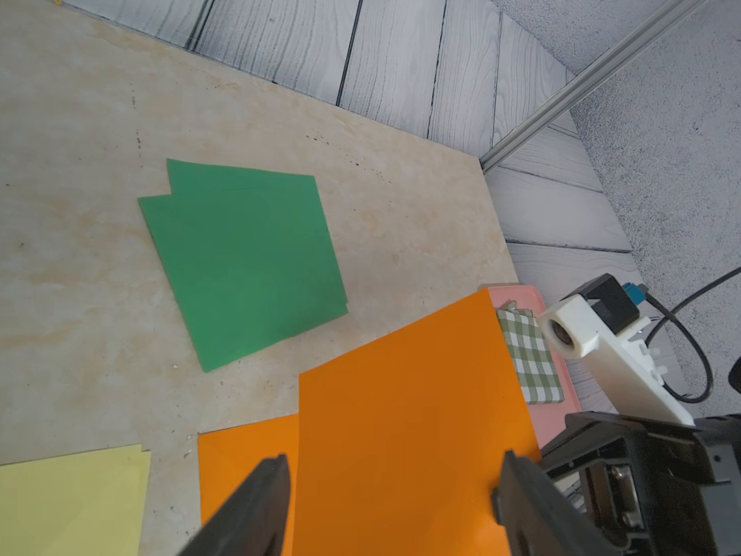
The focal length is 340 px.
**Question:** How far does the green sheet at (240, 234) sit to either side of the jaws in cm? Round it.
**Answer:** left by 17 cm

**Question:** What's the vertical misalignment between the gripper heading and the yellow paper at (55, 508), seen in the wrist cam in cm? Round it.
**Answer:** down by 17 cm

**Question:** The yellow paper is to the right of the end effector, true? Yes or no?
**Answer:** no

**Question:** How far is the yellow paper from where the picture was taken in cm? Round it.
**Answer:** 25 cm

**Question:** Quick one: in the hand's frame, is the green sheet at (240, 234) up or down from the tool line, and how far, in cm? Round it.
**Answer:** down by 6 cm

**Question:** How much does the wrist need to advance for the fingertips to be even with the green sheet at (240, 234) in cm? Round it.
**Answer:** 33 cm

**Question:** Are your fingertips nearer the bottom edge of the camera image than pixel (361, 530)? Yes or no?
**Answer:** no

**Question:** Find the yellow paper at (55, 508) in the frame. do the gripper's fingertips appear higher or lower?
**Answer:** higher

